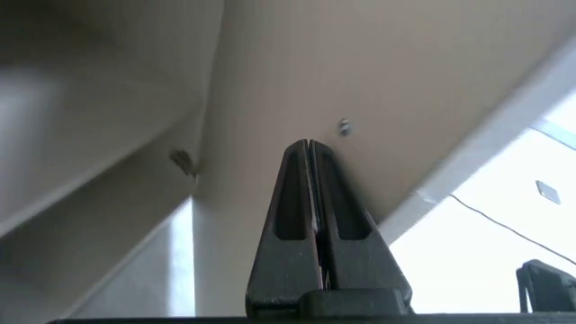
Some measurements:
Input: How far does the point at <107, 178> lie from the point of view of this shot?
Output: Roughly 0.563 metres from the viewpoint.
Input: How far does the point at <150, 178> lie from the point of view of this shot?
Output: Roughly 0.604 metres from the viewpoint.
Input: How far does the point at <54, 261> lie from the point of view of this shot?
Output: Roughly 0.448 metres from the viewpoint.
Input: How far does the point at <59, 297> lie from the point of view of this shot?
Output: Roughly 0.427 metres from the viewpoint.
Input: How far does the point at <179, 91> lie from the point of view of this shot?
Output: Roughly 0.479 metres from the viewpoint.
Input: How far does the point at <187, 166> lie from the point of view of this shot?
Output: Roughly 0.604 metres from the viewpoint.
